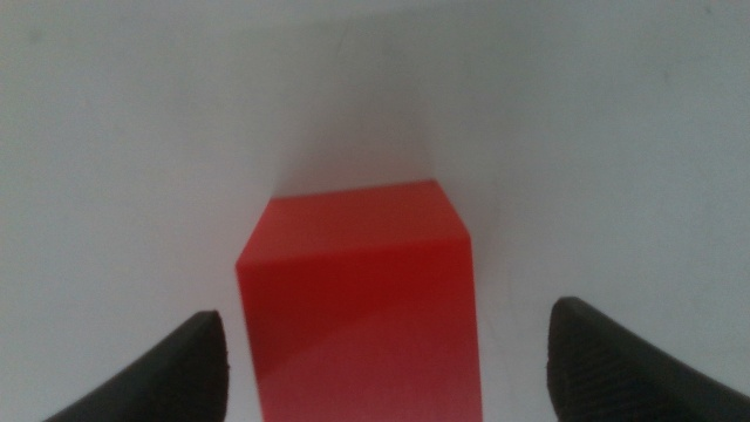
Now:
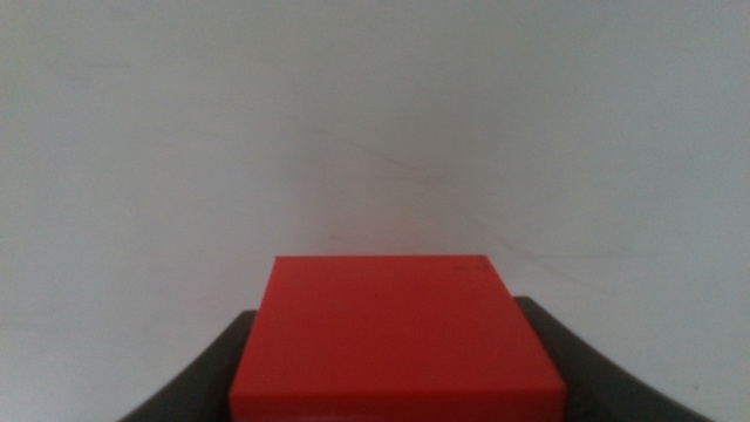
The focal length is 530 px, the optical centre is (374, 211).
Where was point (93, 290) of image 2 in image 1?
[635, 248]
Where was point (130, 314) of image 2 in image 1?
[663, 268]
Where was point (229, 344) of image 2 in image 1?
on the gripper
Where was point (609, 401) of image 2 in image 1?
on the gripper
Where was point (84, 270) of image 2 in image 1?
[630, 230]
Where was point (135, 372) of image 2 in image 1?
[660, 321]
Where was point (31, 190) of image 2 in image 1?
[595, 162]
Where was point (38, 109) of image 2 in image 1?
[608, 89]
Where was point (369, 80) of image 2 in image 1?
out of view
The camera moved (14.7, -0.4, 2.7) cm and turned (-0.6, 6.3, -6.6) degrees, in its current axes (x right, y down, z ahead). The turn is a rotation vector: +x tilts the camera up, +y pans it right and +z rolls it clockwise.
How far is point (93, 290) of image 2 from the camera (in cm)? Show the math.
Same point in image 1: (635, 248)
Lens distortion: small
With the camera's turn undone = (635, 248) rotated by (0.6, -6.3, 6.6) degrees = (561, 266)
Parallax in x = 561 − 93 = 468 px
Pixels from centre = 561 − 374 = 187 px
Depth = (focal length × move right − pixels from centre × move ahead) / parallax = (530 × 14.7 − 187 × 2.7) / 468 = (7791 − 504.9) / 468 = 7286.1 / 468 = 15.6 cm
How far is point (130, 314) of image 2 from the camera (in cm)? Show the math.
Same point in image 1: (663, 268)
Lens distortion: small
With the camera's turn undone = (663, 268) rotated by (0.6, -6.3, 6.6) degrees = (584, 288)
Parallax in x = 584 − 130 = 454 px
Pixels from centre = 584 − 374 = 210 px
Depth = (focal length × move right − pixels from centre × move ahead) / parallax = (530 × 14.7 − 210 × 2.7) / 454 = (7791 − 567) / 454 = 7224 / 454 = 15.9 cm
